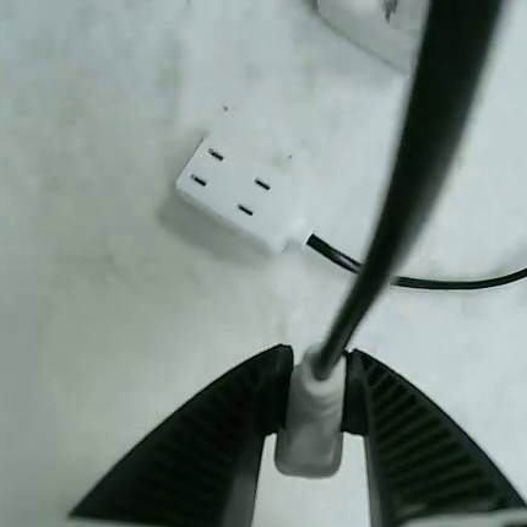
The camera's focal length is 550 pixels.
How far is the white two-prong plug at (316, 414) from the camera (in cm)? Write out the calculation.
Actual size ≈ 1.2 cm
Edge pixels: (288, 409), (341, 419)
Apparent size = √((341 − 288)² + (419 − 409)²) = 54 px
Depth = focal length × actual size ÷ apparent size = 550 × 1.2 ÷ 54 = 12.2 cm
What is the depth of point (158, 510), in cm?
8.3
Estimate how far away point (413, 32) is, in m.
0.205
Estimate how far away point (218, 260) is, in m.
0.226
